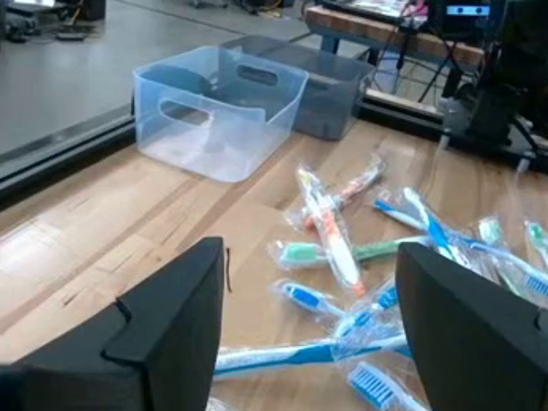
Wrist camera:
the surface at 19,3 depth (millimetres) = 3752
the surface at 196,253 vs the surface at 232,98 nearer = surface at 196,253
the surface at 114,89 distance from lens (millimetres) = 3158
distance camera to the surface at 228,320 (millimetres) = 338
the surface at 43,277 z-depth (millimetres) = 340
